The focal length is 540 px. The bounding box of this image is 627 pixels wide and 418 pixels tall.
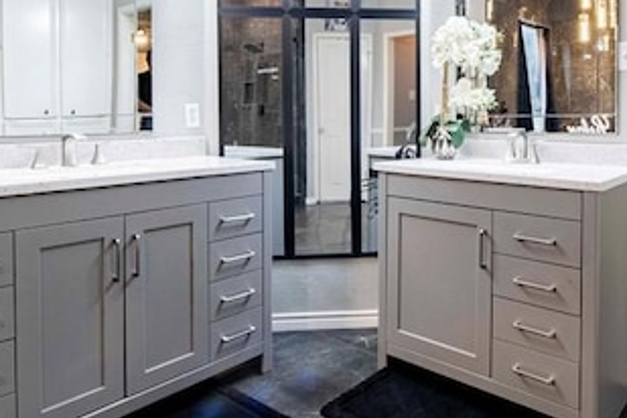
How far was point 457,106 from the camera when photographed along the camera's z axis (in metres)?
2.39

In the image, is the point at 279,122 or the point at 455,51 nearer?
the point at 455,51

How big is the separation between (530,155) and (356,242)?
102 centimetres

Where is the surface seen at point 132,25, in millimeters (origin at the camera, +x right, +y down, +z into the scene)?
(-772, -819, 2427)

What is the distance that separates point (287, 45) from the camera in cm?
267

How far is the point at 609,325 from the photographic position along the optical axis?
1703 mm

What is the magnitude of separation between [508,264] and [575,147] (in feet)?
2.28

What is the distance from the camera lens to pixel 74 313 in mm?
1793

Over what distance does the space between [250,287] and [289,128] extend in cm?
87

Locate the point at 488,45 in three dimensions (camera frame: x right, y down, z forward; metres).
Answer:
(0.81, -0.75, 2.30)

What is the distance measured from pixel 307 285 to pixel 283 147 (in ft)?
2.35

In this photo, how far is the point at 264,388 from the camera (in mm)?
2279

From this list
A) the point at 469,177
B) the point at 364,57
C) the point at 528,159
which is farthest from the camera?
the point at 364,57

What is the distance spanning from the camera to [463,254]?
1933mm

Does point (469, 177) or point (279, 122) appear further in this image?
point (279, 122)

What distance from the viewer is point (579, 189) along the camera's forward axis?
5.09 ft

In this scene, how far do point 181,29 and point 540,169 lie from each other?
5.69 ft

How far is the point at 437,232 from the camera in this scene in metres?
2.02

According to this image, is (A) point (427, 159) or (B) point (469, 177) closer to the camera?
(B) point (469, 177)

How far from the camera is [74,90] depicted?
91.3 inches

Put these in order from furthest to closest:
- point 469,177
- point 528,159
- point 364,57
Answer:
1. point 364,57
2. point 528,159
3. point 469,177

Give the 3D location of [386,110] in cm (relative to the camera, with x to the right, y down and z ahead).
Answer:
(40, -53, 278)

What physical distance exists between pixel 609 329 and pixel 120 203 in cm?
166
